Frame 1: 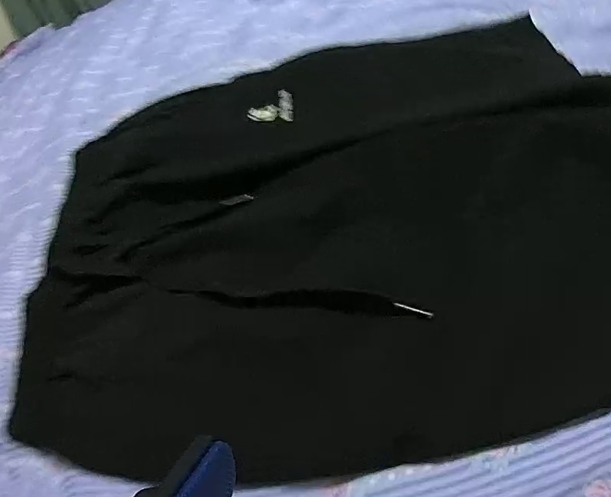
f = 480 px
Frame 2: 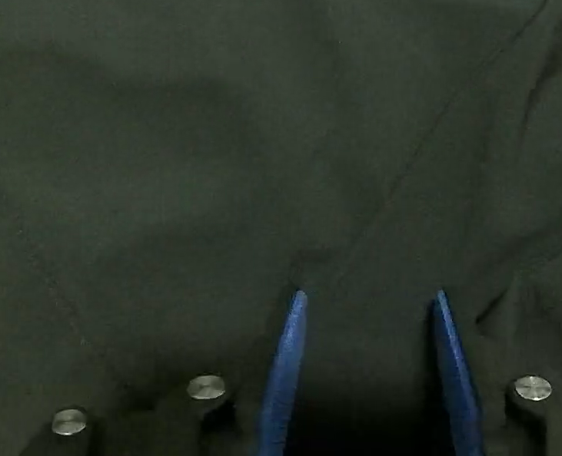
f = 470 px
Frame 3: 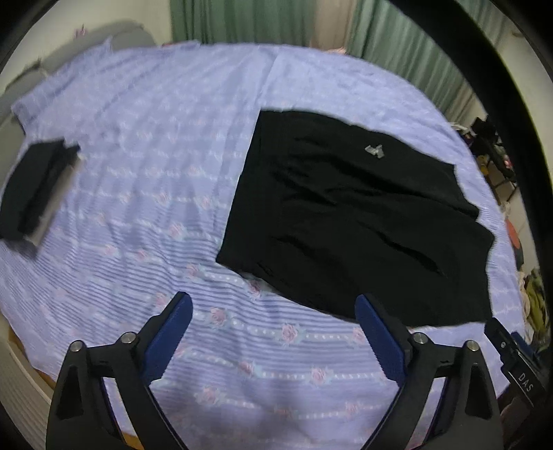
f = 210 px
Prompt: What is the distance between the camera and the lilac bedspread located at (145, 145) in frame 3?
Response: Roughly 353 mm

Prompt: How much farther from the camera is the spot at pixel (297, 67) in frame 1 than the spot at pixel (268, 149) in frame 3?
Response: 147 mm

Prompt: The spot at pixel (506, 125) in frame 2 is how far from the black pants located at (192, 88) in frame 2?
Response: Roughly 90 mm

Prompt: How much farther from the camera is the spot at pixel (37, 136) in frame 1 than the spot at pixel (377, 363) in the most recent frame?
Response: 433 mm

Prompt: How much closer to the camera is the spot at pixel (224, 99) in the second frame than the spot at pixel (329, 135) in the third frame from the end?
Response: 239 mm

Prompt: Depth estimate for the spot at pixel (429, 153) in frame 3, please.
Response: Roughly 435 mm

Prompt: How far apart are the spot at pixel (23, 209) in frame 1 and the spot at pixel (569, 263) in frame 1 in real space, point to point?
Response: Roughly 585 mm

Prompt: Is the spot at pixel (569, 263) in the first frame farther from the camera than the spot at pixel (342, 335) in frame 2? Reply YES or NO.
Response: YES

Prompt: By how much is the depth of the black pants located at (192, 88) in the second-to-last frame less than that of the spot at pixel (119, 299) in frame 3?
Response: 97 mm

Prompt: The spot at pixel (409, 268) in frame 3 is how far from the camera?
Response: Roughly 254 mm

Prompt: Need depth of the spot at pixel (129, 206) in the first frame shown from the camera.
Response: Roughly 397 mm

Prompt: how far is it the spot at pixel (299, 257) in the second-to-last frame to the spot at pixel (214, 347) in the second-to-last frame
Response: Roughly 31 mm

